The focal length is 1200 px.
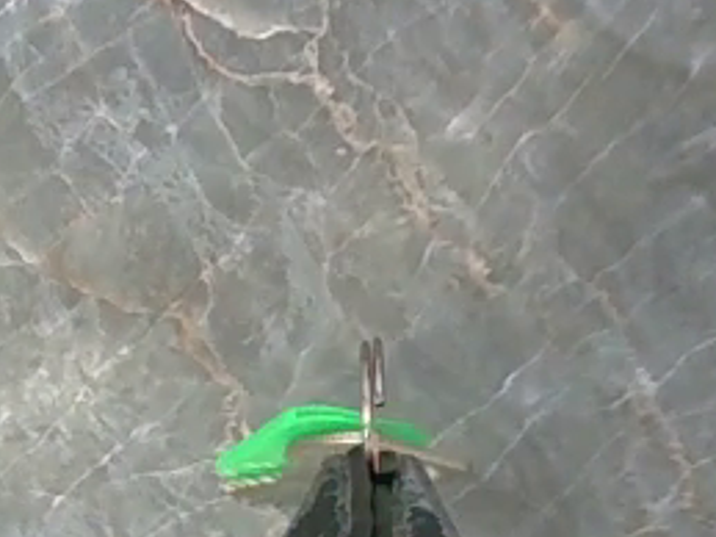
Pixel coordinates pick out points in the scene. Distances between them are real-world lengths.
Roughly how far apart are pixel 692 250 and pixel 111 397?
0.103m

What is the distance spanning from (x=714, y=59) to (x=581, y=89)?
0.023 m

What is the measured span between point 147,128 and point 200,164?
0.48 inches

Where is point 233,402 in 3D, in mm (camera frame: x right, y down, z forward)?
(-21, 23, 206)

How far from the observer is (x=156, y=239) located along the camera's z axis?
21.5 cm

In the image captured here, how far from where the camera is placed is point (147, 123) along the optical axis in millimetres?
219

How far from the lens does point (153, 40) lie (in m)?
0.222

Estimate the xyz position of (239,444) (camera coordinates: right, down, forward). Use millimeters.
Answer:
(-20, 30, 203)

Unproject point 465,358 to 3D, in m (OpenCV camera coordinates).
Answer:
(0.018, 0.015, 0.202)

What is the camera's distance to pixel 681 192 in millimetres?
201

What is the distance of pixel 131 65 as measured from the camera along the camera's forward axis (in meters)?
0.222

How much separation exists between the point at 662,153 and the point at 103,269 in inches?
3.92

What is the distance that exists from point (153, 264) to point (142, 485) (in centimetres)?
3.9

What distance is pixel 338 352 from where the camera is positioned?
205 millimetres

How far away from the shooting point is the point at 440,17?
214mm

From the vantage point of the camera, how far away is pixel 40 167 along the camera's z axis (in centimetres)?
22.1

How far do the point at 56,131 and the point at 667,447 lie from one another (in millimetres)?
122

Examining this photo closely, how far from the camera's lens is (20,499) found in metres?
0.209
